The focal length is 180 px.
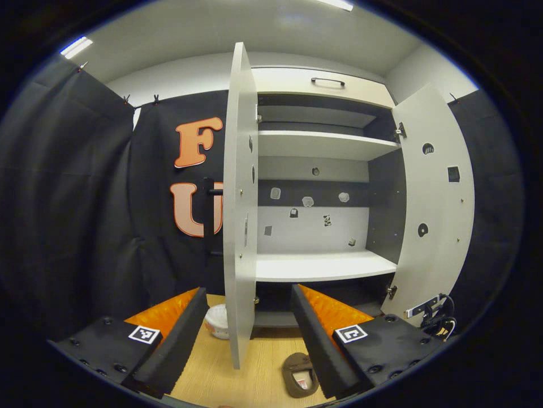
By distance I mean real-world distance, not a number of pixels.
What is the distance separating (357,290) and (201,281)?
0.824 meters

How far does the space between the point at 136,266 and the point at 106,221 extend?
13.26 inches

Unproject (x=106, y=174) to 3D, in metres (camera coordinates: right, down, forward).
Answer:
(-0.861, -0.183, 0.644)

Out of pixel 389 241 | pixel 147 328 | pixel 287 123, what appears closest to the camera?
pixel 147 328

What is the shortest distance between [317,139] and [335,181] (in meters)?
0.316

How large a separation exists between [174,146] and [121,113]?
0.510m

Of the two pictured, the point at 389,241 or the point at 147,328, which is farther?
the point at 389,241

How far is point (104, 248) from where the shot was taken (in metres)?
0.601

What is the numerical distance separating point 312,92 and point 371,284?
2.715 ft

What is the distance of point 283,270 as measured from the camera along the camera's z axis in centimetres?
52.1

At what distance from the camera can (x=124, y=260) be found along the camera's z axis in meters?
0.691

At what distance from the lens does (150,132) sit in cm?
84.0

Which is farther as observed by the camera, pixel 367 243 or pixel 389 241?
pixel 367 243

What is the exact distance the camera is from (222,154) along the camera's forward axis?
876 mm

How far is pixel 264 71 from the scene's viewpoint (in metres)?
0.476

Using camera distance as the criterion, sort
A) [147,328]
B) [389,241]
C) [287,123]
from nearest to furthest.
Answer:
[147,328], [389,241], [287,123]

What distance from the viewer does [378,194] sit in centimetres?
64.2

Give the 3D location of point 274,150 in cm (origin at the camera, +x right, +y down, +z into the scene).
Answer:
(1.5, -22.5, 64.6)

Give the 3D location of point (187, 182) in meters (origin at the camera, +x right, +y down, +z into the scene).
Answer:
(-0.438, -0.132, 0.871)

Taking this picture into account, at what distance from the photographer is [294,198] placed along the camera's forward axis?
2.507 ft

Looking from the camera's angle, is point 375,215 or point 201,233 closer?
point 375,215

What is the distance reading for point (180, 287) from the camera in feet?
2.935

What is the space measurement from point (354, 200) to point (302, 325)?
2.509 feet
